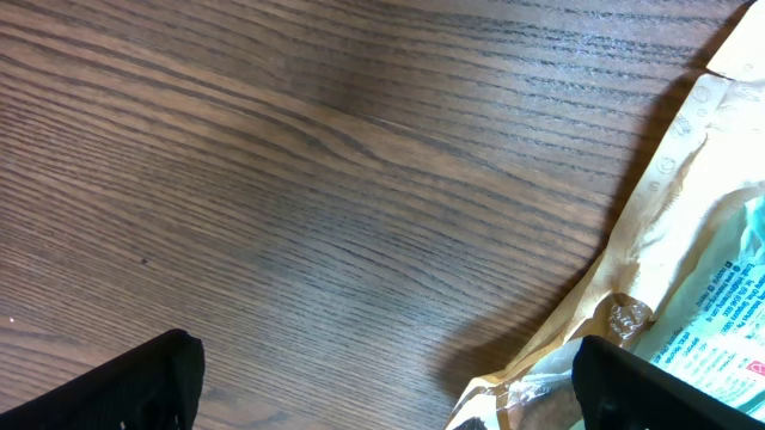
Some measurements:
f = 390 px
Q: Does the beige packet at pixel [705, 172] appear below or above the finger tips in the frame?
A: above
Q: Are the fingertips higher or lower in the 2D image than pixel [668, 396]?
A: higher
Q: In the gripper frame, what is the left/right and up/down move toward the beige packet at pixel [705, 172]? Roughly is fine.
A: 107mm to the right; 29mm up
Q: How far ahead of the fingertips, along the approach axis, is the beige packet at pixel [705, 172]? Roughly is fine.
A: 50mm
